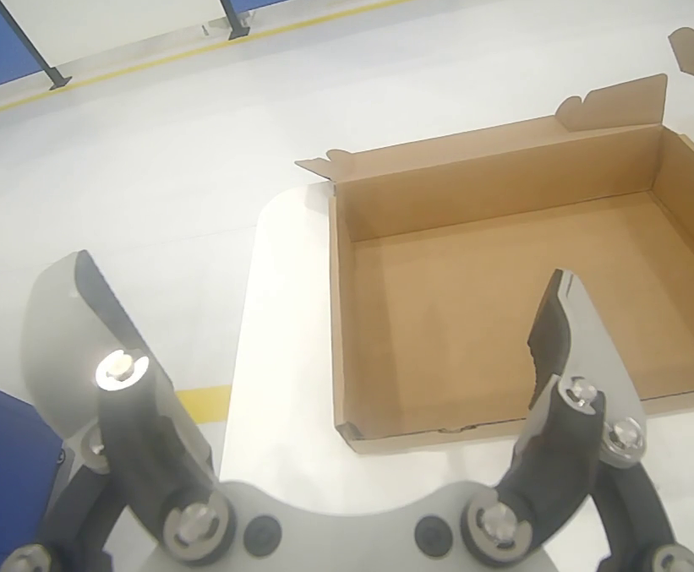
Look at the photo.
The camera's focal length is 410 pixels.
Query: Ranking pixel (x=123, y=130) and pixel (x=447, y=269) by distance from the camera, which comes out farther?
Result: pixel (x=123, y=130)
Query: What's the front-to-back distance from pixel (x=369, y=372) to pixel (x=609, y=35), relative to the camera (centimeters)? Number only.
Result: 145.4
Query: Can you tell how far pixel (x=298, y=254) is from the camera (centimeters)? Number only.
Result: 43.4
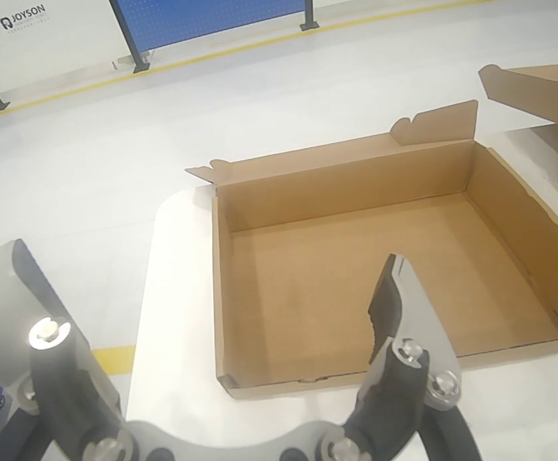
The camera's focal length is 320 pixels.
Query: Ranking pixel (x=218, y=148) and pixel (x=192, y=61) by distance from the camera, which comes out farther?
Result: pixel (x=192, y=61)
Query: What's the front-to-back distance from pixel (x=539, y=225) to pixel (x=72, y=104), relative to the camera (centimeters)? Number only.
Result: 216.5
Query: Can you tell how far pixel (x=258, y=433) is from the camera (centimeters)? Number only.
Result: 27.0
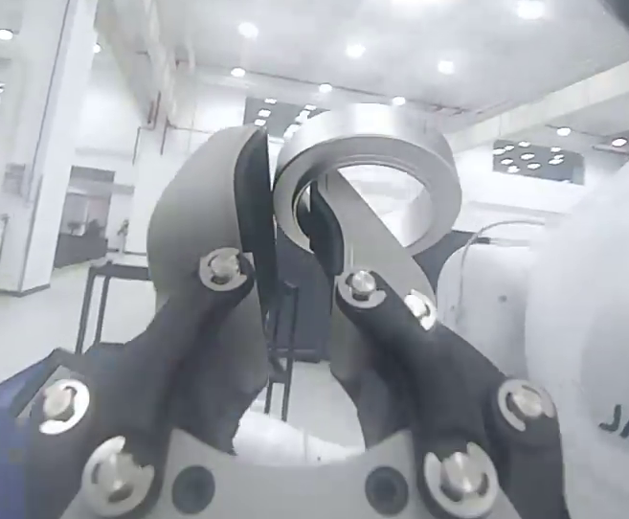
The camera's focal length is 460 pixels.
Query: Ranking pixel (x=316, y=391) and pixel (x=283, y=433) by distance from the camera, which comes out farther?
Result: pixel (x=316, y=391)
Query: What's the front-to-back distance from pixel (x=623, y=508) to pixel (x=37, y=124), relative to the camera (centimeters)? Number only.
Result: 474.2
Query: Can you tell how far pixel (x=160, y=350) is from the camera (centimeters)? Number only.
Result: 8.3
